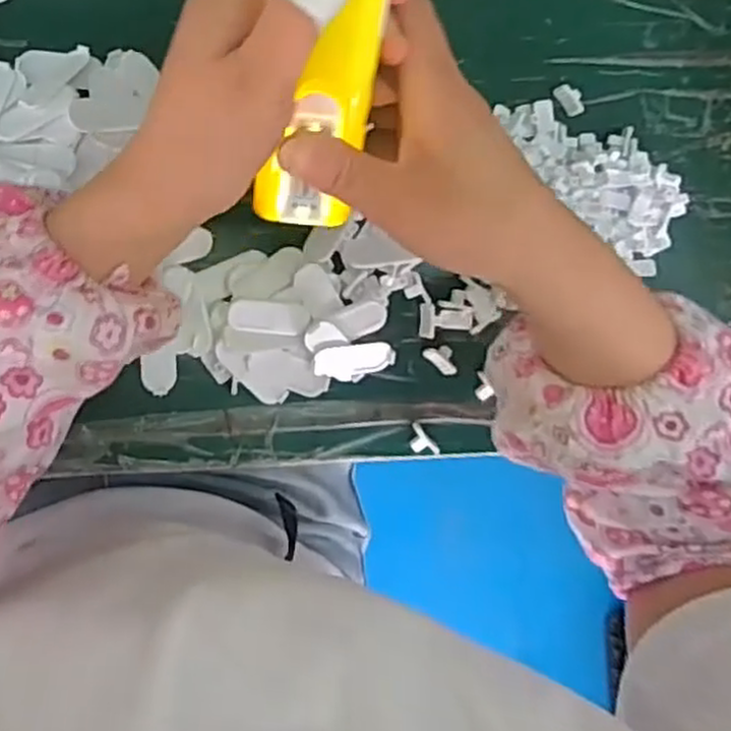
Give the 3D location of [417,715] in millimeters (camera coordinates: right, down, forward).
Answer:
(11, 110, 283)

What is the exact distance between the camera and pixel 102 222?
26.6 centimetres

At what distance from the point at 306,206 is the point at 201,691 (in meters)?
0.18

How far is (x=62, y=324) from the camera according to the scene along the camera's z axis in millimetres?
257

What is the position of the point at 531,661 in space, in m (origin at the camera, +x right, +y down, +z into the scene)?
(0.132, 0.253, 0.795)

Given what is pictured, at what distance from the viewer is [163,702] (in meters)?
0.26

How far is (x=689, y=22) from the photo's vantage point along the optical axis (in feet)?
1.66

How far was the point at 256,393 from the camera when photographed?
0.43 meters

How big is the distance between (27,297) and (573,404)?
0.24 metres

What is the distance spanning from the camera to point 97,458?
411 mm

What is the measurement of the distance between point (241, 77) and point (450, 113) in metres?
0.09

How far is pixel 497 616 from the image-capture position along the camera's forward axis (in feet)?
2.64

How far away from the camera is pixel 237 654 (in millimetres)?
290

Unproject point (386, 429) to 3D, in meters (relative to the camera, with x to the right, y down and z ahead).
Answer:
(0.007, 0.032, 0.469)

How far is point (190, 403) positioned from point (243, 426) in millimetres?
34

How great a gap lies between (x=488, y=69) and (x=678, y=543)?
27.2 centimetres

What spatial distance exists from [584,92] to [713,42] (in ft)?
0.34

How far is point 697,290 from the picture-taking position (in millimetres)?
531
